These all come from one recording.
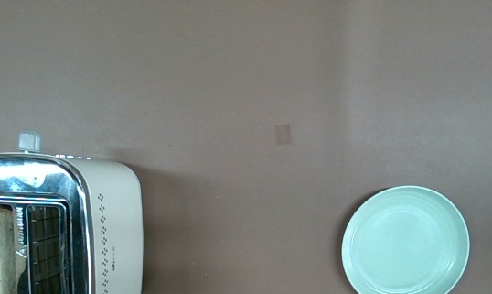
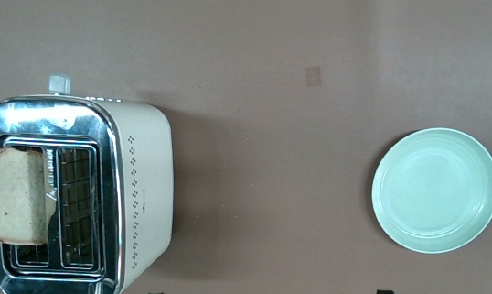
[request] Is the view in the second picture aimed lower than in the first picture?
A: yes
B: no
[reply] A
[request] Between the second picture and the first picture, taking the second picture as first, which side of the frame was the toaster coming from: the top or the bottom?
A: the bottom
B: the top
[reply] B
